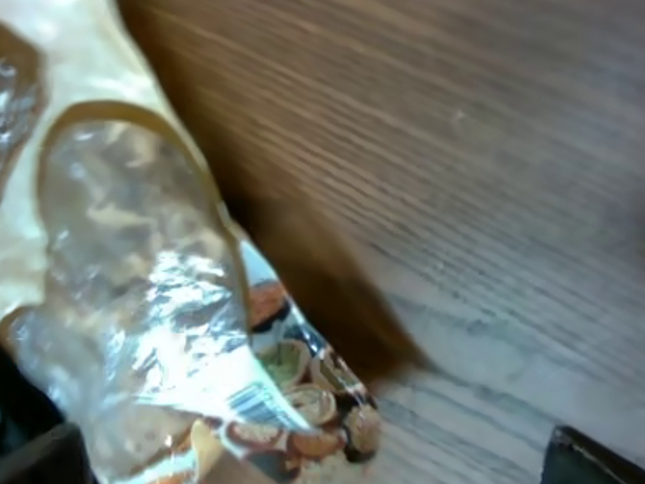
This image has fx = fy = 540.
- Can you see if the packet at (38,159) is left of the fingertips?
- Yes.
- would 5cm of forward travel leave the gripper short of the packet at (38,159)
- Yes.
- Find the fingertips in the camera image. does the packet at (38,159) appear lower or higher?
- Higher.
